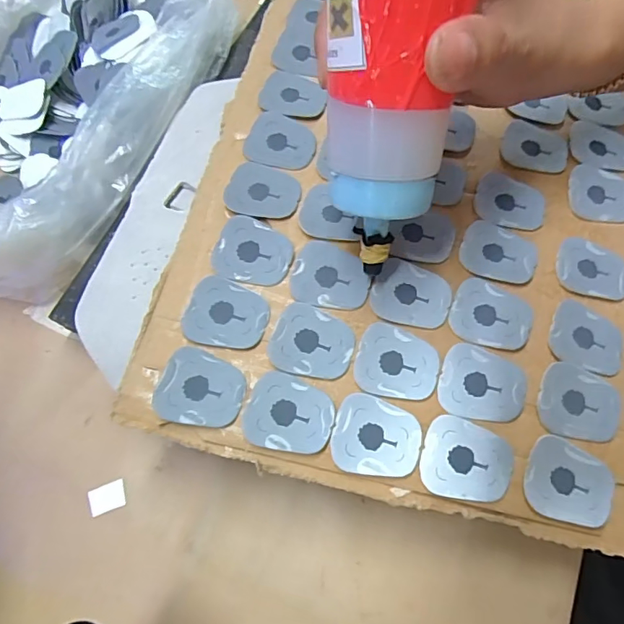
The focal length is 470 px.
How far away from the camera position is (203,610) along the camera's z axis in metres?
0.23

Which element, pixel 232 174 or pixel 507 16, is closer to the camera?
pixel 507 16

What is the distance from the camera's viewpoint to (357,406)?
0.21 m

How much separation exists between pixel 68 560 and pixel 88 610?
0.03 meters

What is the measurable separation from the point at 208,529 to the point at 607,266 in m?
0.25

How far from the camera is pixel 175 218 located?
255mm

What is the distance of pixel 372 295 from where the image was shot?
235mm

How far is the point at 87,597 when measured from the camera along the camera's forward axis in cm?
23.4

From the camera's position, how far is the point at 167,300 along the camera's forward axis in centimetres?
23.2

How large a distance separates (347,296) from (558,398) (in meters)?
0.11

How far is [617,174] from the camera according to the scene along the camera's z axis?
27.9 centimetres

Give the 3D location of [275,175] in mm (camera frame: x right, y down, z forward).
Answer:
(-20, -75, 259)

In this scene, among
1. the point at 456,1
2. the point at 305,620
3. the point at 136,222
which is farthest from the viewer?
the point at 136,222

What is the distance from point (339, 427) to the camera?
8.29 inches

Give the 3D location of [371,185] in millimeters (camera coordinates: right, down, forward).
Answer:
(23, -50, 185)

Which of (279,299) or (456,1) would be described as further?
(279,299)

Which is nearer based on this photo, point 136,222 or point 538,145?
point 136,222

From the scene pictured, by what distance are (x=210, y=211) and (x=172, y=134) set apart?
2.53 inches

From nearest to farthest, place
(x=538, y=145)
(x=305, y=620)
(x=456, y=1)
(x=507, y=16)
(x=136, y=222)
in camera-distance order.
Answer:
(x=456, y=1), (x=507, y=16), (x=305, y=620), (x=136, y=222), (x=538, y=145)

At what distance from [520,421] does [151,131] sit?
0.27 meters

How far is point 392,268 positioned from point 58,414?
0.21 metres

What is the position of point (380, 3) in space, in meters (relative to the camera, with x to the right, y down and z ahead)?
(0.022, -0.099, 0.151)

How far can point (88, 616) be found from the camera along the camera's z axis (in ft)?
0.75
